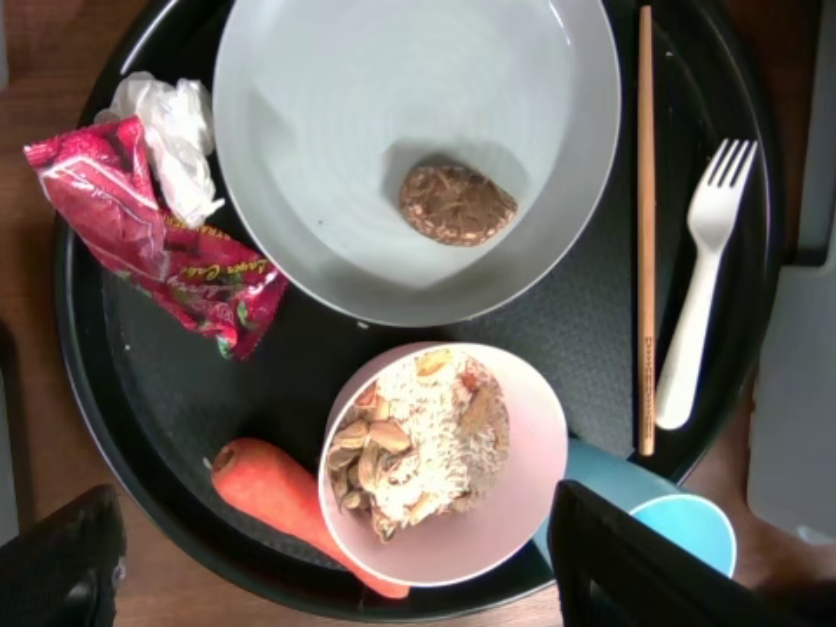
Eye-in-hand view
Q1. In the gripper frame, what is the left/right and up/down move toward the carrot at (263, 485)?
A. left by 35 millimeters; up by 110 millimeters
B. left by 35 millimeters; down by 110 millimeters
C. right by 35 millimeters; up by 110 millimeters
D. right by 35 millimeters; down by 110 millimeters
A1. B

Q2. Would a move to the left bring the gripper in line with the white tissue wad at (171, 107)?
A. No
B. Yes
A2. B

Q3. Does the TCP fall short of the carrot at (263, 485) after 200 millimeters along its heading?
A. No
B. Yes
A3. A

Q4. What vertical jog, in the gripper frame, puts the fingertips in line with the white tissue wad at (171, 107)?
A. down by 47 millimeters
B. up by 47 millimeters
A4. B

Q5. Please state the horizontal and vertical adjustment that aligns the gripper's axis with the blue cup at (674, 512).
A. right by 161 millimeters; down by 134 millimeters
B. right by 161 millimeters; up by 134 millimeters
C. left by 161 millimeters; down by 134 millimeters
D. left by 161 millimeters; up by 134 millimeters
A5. A

